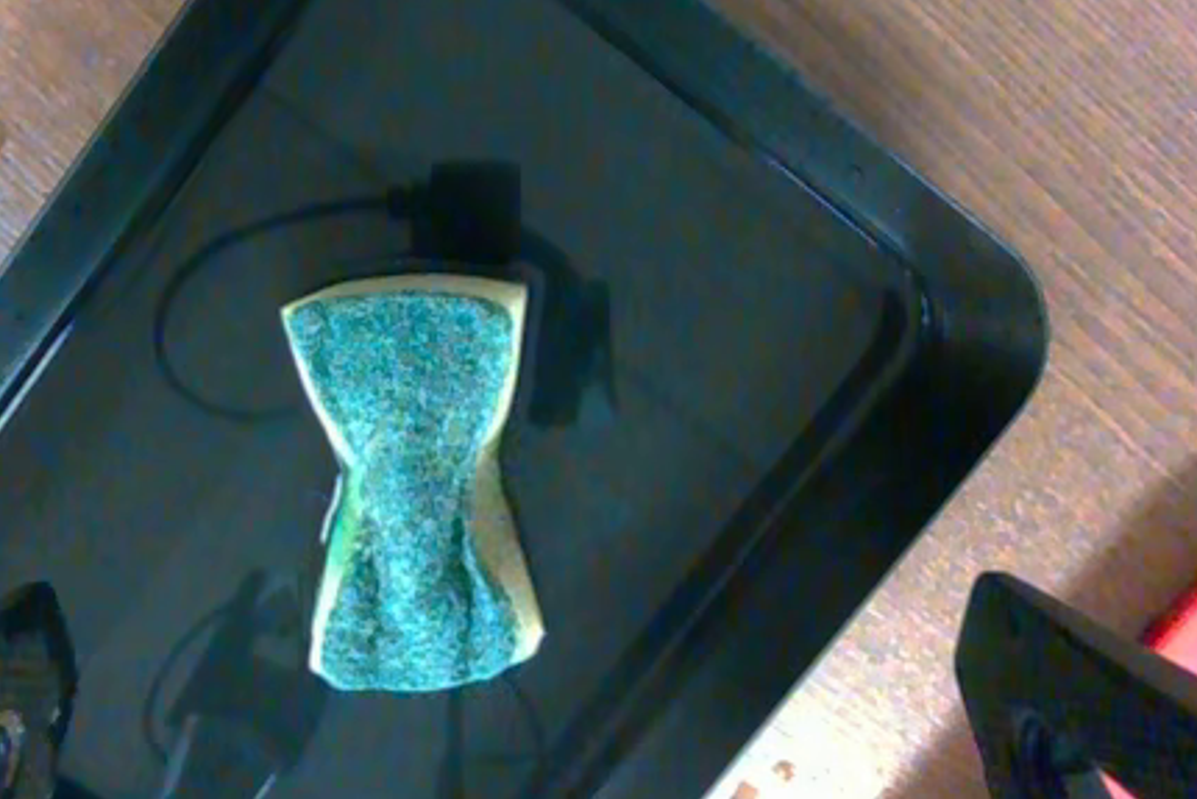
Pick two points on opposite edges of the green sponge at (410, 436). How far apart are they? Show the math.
True size: about 9.4 cm
Endpoints: (403, 277), (423, 691)
Size in the image = sqrt((423 - 403)^2 + (691 - 277)^2) = 414 px
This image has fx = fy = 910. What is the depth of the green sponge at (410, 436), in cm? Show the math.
Depth = focal length * true size / size in the image = 910 * 9.4 / 414 = 20.7 cm
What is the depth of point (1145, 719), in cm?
6.9
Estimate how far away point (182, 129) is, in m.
0.207
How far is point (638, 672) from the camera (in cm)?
23.9
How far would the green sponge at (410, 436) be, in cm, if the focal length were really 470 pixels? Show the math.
Depth = focal length * true size / size in the image = 470 * 9.4 / 414 = 10.7 cm
